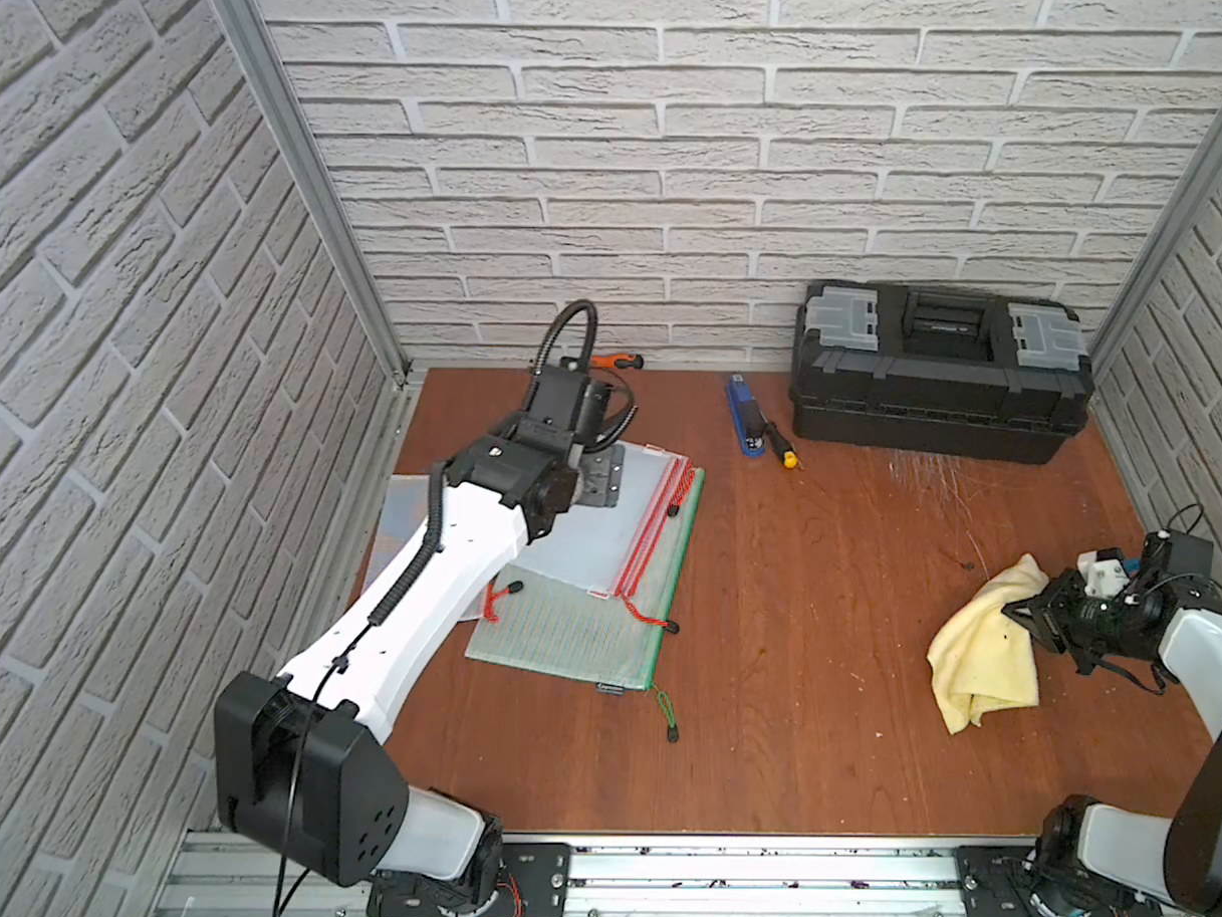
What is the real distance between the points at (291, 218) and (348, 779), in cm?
82.0
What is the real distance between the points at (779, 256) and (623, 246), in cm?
23.8
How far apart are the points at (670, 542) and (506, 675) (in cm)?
27.2
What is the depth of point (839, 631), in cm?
93.8
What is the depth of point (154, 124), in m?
0.713
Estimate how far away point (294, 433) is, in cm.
96.9
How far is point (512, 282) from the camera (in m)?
1.145
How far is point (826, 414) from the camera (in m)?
1.042
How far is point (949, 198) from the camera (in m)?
1.030
